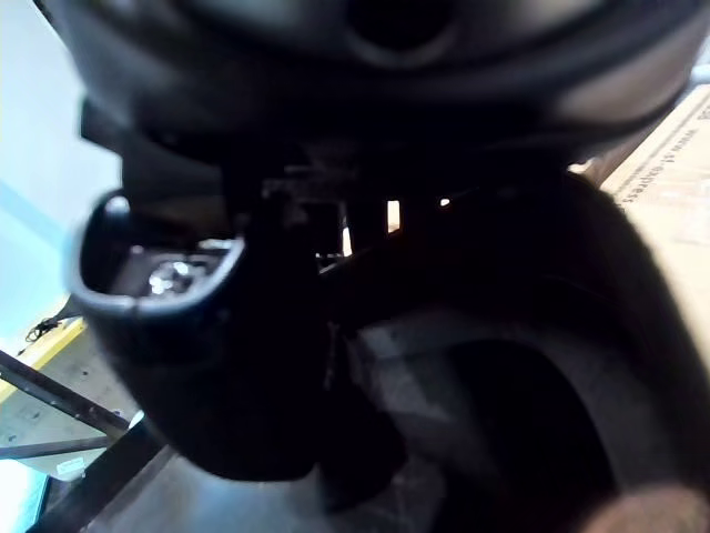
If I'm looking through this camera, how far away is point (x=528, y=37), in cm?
4.5 cm.

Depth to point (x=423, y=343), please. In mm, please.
114 mm.

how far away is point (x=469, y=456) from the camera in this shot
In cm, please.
8.9 cm.

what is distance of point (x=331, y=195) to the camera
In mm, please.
69 mm.

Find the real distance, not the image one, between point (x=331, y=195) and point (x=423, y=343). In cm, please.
6.6 cm.

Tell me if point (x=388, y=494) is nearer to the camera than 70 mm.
No.

